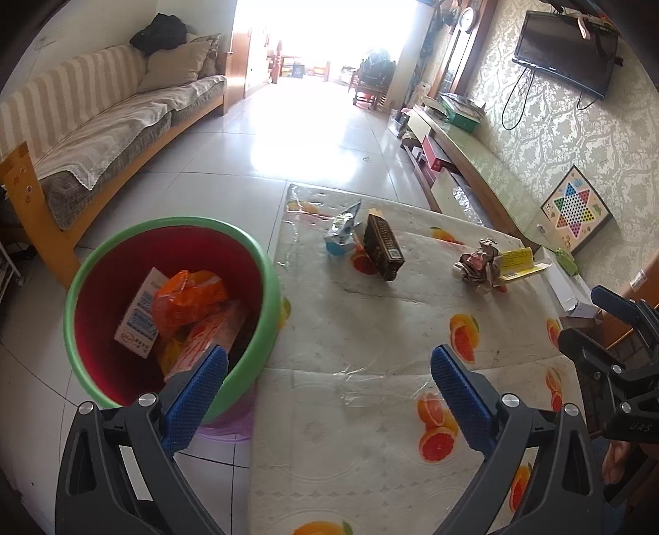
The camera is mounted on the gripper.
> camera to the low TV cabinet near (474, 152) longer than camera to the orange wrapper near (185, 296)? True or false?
True
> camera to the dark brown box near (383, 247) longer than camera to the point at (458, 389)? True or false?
True
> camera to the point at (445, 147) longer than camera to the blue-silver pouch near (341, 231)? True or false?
True
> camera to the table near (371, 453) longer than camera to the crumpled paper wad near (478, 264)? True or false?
False
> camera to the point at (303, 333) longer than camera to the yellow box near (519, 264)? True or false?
False
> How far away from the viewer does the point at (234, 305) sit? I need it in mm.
Approximately 304 millimetres
